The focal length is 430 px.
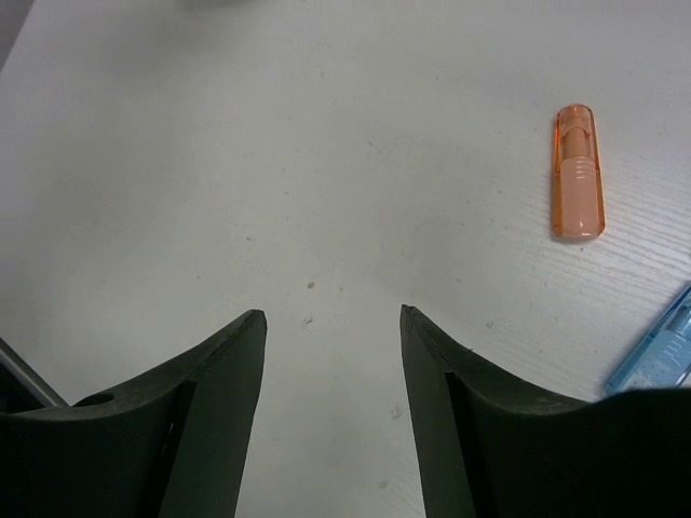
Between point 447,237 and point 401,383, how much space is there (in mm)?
101

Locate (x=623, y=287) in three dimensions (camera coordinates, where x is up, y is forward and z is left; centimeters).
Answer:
(-1.5, 24.0, -15.7)

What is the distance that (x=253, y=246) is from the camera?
0.341 m

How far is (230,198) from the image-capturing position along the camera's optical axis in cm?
35.8

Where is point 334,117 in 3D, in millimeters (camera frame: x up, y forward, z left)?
(113, 333, 10)

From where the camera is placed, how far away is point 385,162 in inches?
12.20

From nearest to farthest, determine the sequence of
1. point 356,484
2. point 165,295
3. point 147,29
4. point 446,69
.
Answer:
point 356,484 → point 446,69 → point 165,295 → point 147,29

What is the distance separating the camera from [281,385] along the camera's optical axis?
310mm

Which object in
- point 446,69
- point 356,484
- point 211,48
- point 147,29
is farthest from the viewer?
point 147,29

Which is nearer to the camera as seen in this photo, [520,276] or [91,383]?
[520,276]

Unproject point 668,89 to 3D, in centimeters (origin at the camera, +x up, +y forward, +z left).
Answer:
(10.2, 24.9, -19.0)

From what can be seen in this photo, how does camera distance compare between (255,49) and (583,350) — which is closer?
(583,350)

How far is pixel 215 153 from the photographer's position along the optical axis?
1.222 feet

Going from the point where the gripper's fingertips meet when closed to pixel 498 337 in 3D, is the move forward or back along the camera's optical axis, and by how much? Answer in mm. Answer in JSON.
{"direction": "forward", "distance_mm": 112}

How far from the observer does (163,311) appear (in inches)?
14.32

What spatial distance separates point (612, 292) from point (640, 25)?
0.168m

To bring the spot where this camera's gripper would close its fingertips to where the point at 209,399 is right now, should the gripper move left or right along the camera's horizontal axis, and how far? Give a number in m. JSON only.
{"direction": "left", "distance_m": 0.023}

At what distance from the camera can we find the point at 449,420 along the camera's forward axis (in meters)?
0.076

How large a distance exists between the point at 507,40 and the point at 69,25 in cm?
49.6

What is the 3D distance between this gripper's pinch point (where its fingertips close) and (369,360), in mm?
149

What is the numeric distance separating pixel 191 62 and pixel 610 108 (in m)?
0.357

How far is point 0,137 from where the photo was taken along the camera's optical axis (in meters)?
0.505

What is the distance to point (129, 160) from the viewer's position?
0.413 meters

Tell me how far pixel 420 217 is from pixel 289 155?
0.398ft

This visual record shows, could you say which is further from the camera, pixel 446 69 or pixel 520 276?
pixel 446 69

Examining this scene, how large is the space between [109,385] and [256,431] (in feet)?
0.513

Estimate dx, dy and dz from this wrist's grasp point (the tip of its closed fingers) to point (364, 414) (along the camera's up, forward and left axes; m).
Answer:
(-0.083, 0.134, -0.016)
